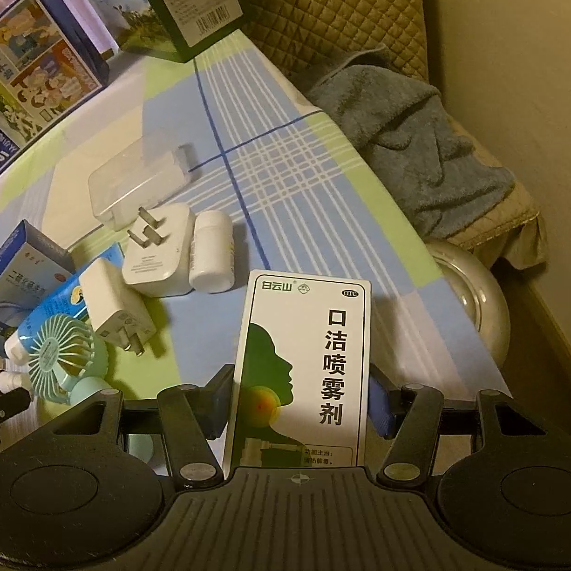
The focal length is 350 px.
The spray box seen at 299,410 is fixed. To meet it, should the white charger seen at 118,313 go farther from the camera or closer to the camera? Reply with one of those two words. closer
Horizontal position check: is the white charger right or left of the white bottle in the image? left
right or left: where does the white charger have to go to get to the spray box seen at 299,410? right
